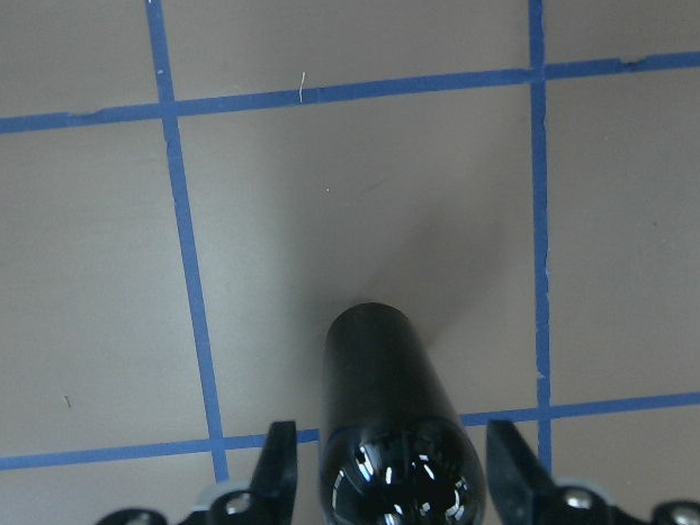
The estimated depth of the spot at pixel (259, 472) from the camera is 125 millimeters.
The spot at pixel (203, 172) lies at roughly 346 millimeters from the camera.
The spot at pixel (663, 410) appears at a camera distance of 382 millimeters.
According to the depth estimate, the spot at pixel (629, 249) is 359 millimeters from the camera.
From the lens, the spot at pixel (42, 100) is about 336 millimeters away.
